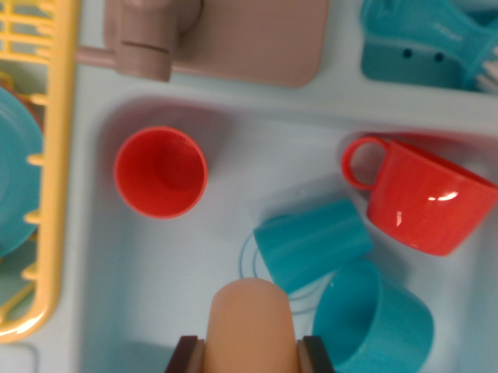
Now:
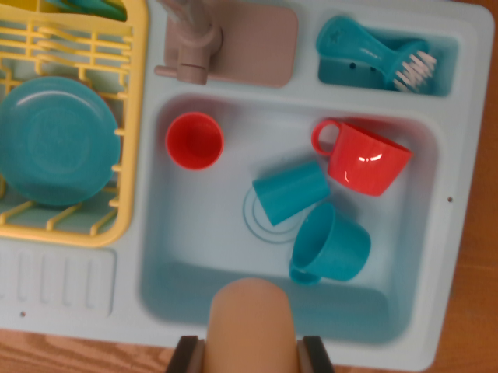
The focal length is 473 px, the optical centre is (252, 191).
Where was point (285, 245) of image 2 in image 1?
[300, 318]
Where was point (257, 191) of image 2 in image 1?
[261, 245]
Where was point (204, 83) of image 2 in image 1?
[166, 78]
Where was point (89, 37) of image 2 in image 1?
[3, 11]
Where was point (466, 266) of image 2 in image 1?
out of view
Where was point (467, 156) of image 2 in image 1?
out of view
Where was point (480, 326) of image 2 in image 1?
out of view
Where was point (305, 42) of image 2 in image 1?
[340, 12]
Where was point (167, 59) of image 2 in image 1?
[107, 36]
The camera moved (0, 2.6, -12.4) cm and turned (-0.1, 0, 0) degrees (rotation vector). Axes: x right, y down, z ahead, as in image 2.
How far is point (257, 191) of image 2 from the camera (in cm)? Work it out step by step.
In image 1: (261, 245)
Lens distortion: small
Without the rotation = (261, 245) rotated by (0.1, 0, 0) degrees = (261, 244)
Parallax in y = 244 − 191 = 53 px
Pixels from centre = 244 − 191 = 53 px
Depth = (focal length × move down − pixels from centre × move ahead) ÷ parallax = (473 × 2.6 − 53 × (-12.4)) ÷ 53 = (1229.8 − (-657.2)) ÷ 53 = 1887 ÷ 53 = 35.6 cm
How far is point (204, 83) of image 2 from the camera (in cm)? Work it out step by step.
In image 1: (166, 78)
Lens distortion: small
Without the rotation = (166, 78) rotated by (0.1, 0, 0) degrees = (166, 77)
Parallax in x = 166 − 204 = -38 px
Pixels from centre = 166 − 252 = -86 px
Depth = (focal length × move right − pixels from centre × move ahead) ÷ parallax = (473 × 0 − (-86) × (-12.4)) ÷ (-38) = (0 − 1066.4) ÷ (-38) = -1066.4 ÷ (-38) = 28.1 cm
